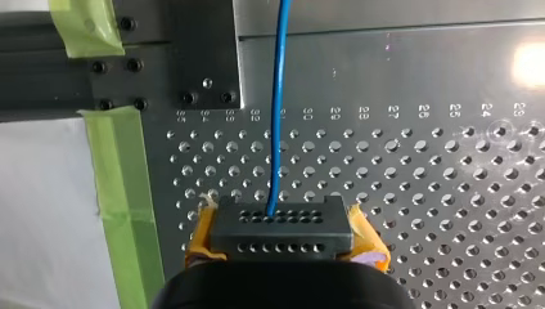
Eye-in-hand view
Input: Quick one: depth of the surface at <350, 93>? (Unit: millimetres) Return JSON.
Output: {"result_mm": 274}
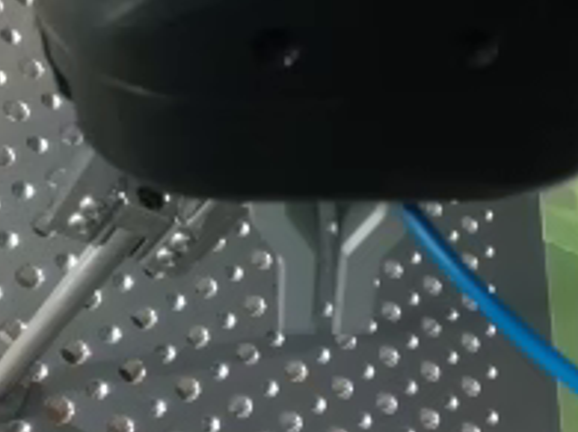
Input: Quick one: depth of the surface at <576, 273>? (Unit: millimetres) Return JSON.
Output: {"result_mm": 429}
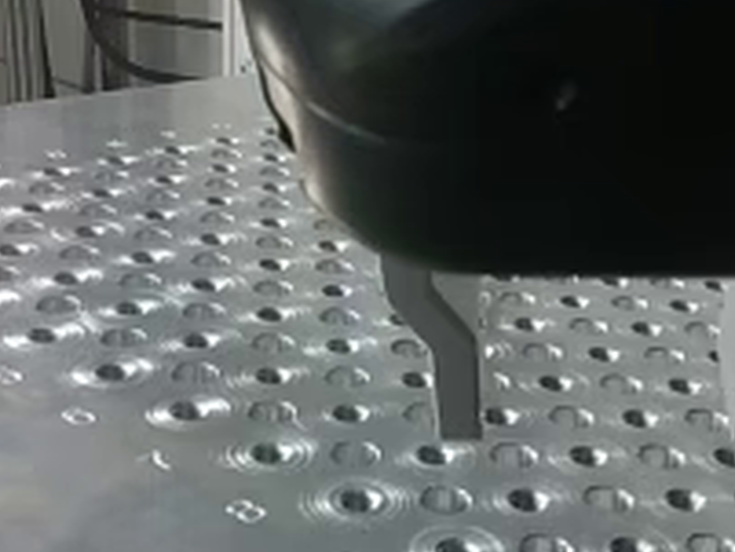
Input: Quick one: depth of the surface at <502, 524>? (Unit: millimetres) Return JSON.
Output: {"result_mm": 175}
